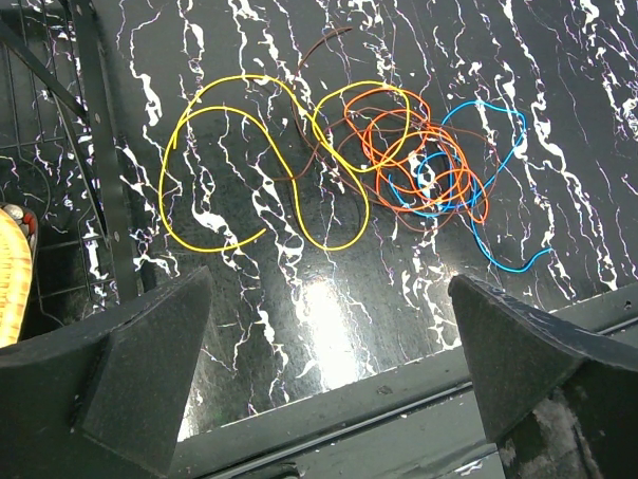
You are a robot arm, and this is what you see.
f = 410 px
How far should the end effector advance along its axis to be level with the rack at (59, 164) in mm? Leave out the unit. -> 188
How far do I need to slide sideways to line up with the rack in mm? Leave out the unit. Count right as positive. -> -242
